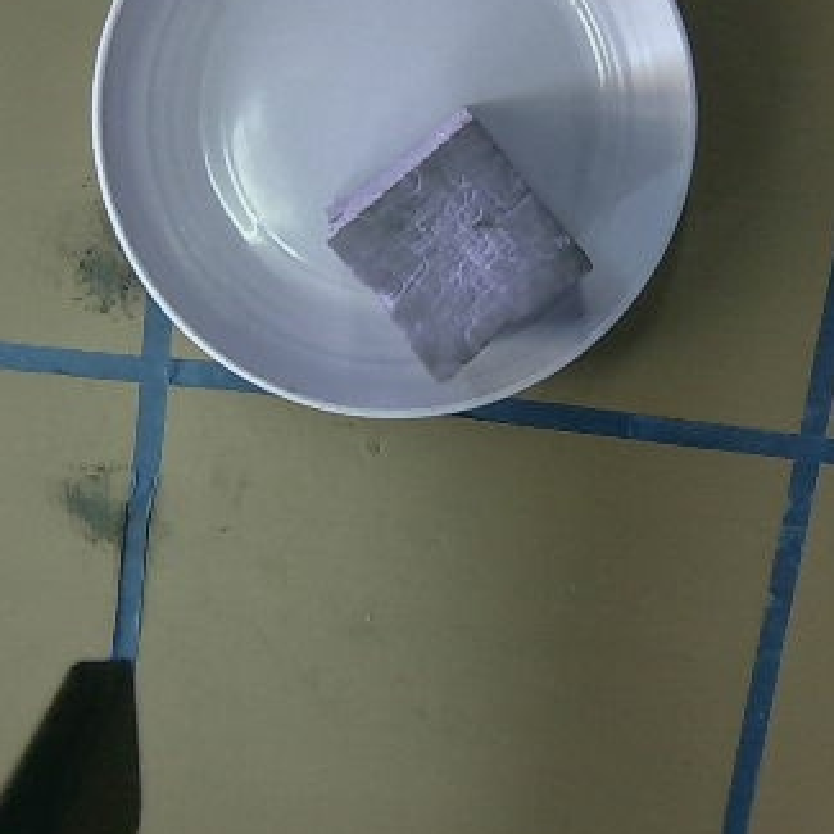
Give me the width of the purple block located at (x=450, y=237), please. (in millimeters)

61 millimeters

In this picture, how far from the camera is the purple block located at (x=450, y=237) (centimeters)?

39.3 centimeters

